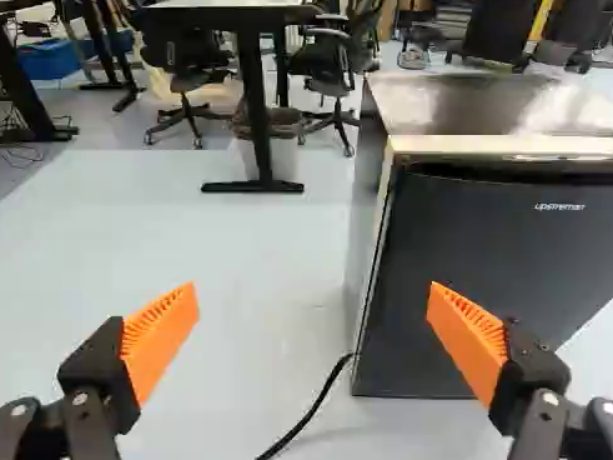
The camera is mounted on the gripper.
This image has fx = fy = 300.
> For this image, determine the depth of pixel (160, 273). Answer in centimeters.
roughly 126.7 cm
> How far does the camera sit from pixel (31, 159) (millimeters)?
roughly 2049 mm
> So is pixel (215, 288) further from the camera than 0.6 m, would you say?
yep
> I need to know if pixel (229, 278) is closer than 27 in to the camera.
nope
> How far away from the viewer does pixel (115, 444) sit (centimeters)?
roughly 9.2 cm
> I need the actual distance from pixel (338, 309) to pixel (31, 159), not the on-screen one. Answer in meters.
roughly 2.349 m
